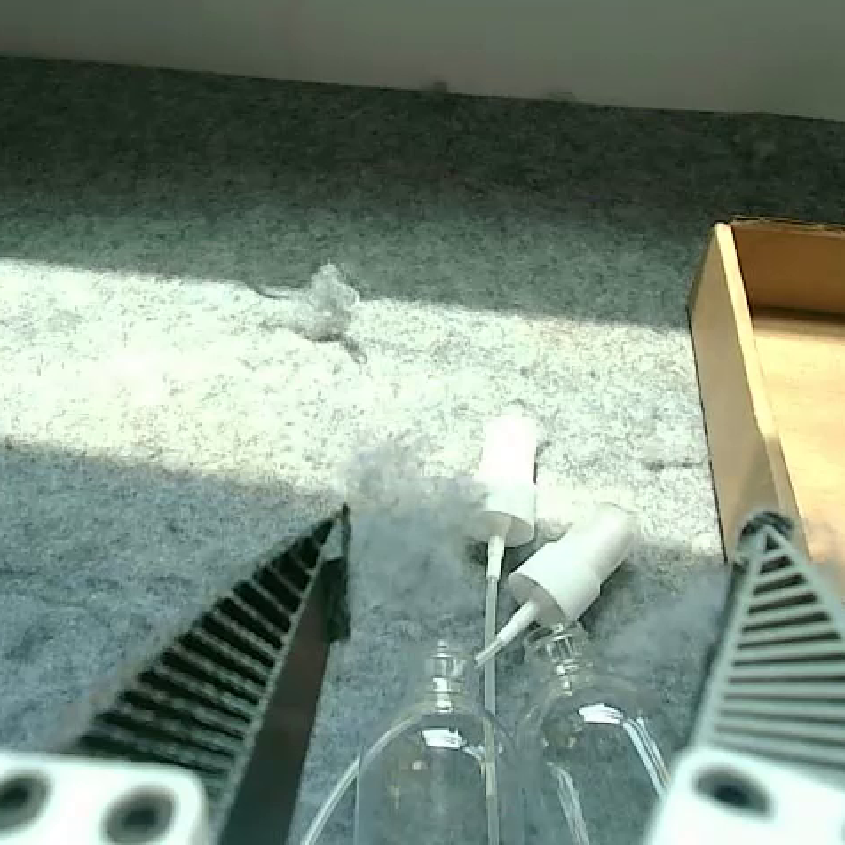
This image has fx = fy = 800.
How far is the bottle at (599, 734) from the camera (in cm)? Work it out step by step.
Actual span ≈ 3.8 cm
Opposite edges: (517, 734), (661, 734)
Span in pixels = 661 - 517 = 144 px
Distance = focal length × actual span / span in pixels = 800 × 3.8 / 144 = 21.1 cm
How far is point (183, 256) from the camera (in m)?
0.342
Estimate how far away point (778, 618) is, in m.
0.097
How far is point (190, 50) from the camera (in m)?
0.417
